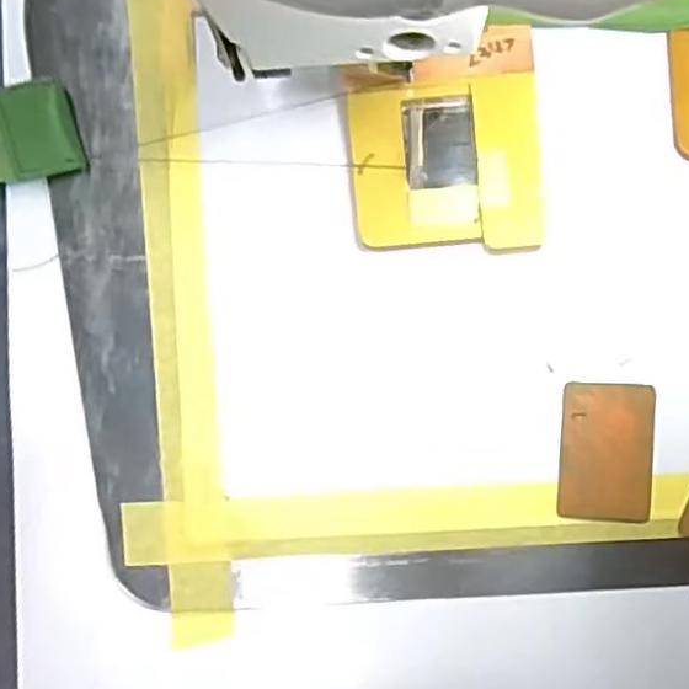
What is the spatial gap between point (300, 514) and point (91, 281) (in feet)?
0.395

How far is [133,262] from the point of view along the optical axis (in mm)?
318

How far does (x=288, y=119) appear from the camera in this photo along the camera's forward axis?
1.059ft

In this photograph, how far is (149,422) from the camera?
1.007 feet

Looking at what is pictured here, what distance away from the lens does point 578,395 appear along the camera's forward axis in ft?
0.943

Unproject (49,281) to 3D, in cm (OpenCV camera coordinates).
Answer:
(-11.2, -2.2, 32.2)

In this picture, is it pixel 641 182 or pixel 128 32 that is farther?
pixel 128 32

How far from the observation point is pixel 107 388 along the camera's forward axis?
0.311 m

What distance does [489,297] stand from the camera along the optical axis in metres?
0.301

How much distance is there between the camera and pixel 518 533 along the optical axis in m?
0.286

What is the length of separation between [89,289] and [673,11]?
24.3 centimetres

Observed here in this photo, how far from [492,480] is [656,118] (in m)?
0.152

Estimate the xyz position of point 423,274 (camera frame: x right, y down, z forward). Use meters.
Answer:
(0.031, -0.025, 0.304)

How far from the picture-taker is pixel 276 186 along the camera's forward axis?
1.039ft

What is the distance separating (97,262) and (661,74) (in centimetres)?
22.8

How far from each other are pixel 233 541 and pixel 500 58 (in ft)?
0.687

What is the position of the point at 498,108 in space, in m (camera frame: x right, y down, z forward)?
(0.060, -0.087, 0.305)

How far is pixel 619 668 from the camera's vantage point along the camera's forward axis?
272 mm

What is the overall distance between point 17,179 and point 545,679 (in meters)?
0.278

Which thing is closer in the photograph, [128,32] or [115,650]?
[115,650]
